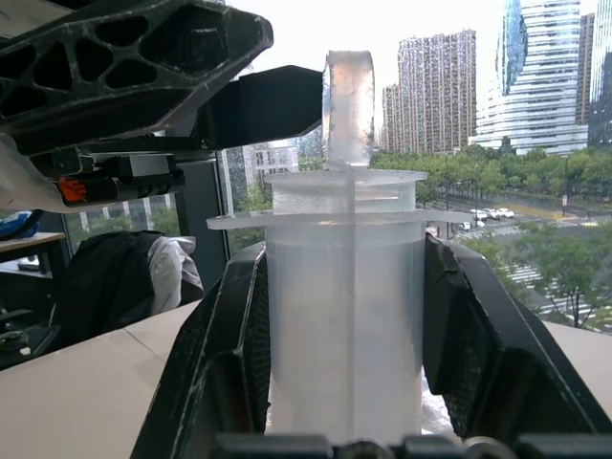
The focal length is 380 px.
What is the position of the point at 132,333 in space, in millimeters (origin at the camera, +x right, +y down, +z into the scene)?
(-257, 160, 571)

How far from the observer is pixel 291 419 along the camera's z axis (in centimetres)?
8.7

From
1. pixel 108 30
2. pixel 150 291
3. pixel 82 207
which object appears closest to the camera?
pixel 108 30

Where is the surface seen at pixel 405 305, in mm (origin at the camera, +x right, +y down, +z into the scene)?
(23, 17, 83)

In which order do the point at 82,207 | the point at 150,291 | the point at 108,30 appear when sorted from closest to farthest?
the point at 108,30 < the point at 82,207 < the point at 150,291

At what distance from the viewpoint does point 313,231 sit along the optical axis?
81 millimetres

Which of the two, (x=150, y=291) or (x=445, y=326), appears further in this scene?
(x=150, y=291)

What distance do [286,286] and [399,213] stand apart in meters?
0.03

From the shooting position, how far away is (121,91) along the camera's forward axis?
70 mm

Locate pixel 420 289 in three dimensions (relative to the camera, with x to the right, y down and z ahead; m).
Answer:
(0.027, 0.014, 0.084)

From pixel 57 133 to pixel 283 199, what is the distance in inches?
1.97

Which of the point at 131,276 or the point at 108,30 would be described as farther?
the point at 131,276

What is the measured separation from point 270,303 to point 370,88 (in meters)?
0.05

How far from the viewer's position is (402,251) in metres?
0.08

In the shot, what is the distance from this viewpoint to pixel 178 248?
2.893 ft

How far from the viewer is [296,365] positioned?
0.280 feet

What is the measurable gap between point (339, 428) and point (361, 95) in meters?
0.07

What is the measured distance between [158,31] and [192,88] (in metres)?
0.01

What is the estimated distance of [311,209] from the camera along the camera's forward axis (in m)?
0.08

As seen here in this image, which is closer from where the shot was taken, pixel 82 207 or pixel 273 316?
pixel 273 316

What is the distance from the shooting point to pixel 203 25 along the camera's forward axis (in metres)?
0.07

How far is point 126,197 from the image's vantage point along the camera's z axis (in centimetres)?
13.3
